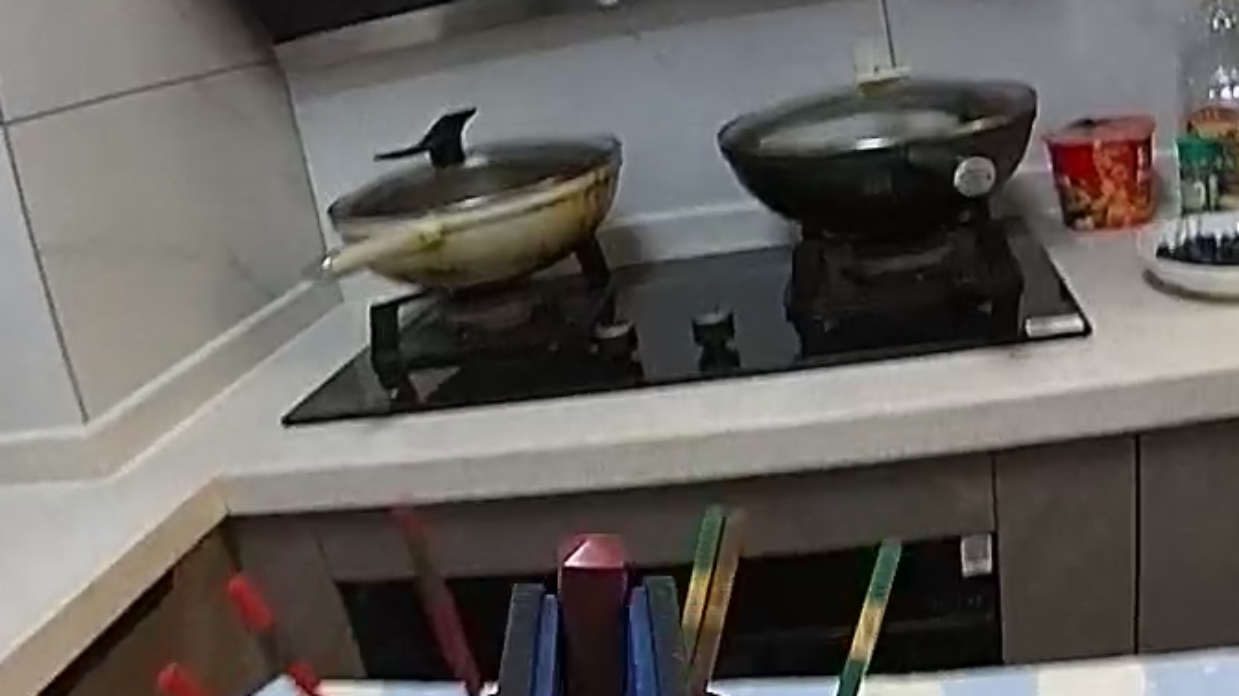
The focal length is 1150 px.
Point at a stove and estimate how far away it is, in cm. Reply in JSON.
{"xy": [903, 311], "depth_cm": 103.2}
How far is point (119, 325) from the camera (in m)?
1.100
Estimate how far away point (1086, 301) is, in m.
0.982
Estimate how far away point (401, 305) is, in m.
1.227
